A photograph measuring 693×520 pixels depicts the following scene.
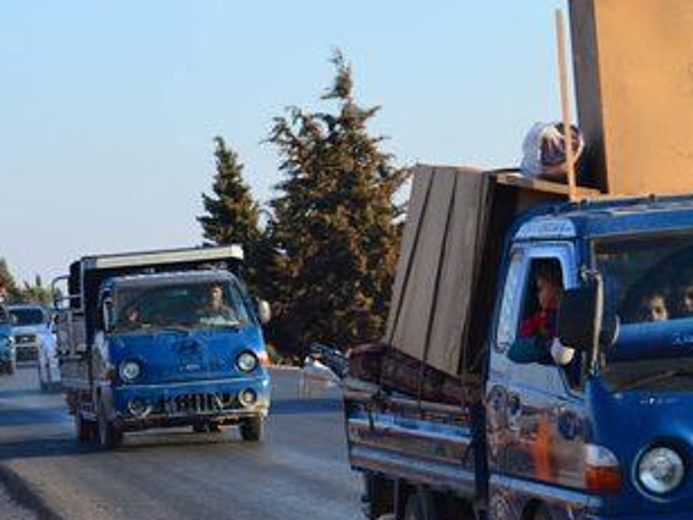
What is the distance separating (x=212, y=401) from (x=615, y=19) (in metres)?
16.8

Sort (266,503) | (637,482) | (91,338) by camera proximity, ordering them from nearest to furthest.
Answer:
(637,482)
(266,503)
(91,338)

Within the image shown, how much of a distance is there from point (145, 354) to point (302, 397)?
9733 mm

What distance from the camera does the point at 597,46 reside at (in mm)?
10321

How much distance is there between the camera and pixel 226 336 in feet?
87.7

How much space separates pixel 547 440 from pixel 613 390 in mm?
626

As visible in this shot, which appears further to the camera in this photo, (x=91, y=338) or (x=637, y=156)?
(x=91, y=338)

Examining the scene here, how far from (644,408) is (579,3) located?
9.34ft

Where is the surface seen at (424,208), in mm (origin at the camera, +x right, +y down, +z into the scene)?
(432, -288, 11953)

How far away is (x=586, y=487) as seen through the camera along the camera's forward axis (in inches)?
335

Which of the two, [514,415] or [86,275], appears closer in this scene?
[514,415]

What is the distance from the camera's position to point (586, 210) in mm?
9583

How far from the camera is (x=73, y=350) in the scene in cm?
3009

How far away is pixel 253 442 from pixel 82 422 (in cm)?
338

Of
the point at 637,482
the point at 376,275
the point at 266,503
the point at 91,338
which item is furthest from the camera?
the point at 376,275

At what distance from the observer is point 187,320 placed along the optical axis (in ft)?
88.3

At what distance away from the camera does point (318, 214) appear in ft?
218

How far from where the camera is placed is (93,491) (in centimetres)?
2165

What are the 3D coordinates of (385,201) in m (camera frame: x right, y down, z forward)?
(1.23, -1.83, 67.27)

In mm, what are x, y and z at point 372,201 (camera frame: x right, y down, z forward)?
(806, -1821, 66858)

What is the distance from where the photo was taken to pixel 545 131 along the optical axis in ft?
33.9

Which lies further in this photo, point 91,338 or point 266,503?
point 91,338

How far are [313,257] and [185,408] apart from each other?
128 ft
